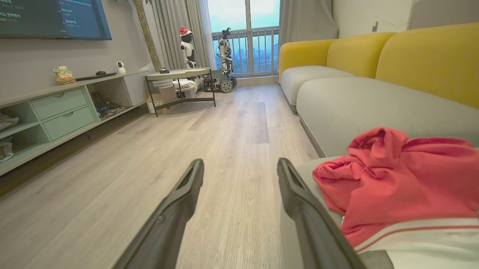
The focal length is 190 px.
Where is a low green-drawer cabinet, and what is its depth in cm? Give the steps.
Location: (56, 112)
Endpoints: (35, 110), (84, 96)
Apparent span = √((84 - 35)² + (110 - 96)²) = 51 px
Physical span ≈ 33.9 cm
Depth = focal length · physical span / apparent span = 190 · 33.9 / 51 = 126.3 cm
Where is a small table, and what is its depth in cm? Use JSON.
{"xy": [177, 76], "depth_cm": 201.1}
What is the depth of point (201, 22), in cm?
330.6
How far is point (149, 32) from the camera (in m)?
2.557
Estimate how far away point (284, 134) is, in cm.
144.9
